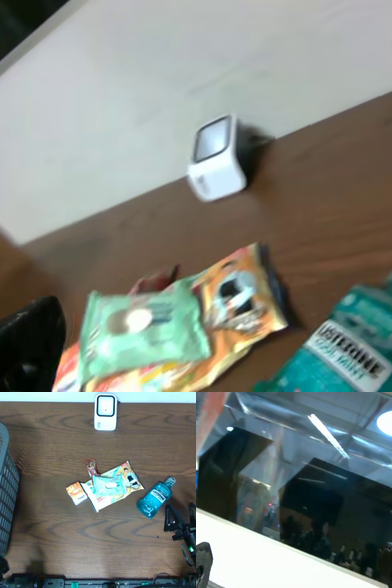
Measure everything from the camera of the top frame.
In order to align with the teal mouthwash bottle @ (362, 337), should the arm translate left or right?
right

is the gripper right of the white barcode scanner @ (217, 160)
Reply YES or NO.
YES

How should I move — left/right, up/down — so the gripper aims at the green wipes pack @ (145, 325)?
left: 80mm, down: 155mm

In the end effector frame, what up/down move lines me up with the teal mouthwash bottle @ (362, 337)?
down: 106mm

